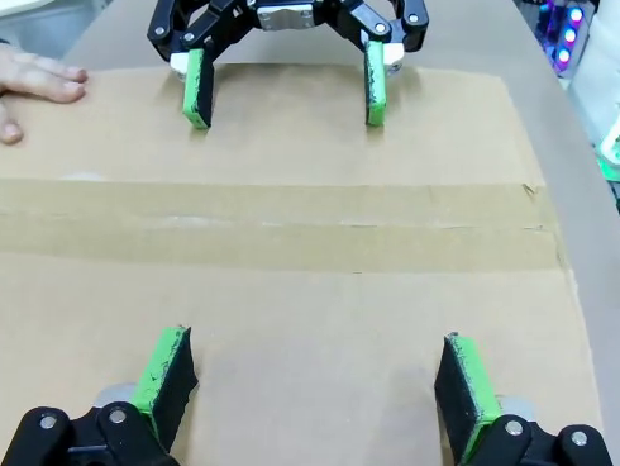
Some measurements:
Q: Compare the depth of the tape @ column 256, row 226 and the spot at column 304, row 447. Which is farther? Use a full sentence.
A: Of the tape @ column 256, row 226 and the spot at column 304, row 447, the one farther from the camera is the tape @ column 256, row 226.
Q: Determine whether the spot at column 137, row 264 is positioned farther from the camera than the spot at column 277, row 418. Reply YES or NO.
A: YES
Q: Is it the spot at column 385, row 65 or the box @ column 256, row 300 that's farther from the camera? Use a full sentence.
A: Of the two, the spot at column 385, row 65 and the box @ column 256, row 300, the farther is the spot at column 385, row 65.
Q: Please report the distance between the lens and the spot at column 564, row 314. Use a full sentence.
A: The range from the camera to the spot at column 564, row 314 is 19.1 centimetres.
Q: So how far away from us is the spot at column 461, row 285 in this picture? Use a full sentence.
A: The distance from the camera to the spot at column 461, row 285 is 20.0 centimetres.
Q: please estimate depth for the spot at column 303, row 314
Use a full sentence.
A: The camera depth at the spot at column 303, row 314 is 19.0 centimetres.
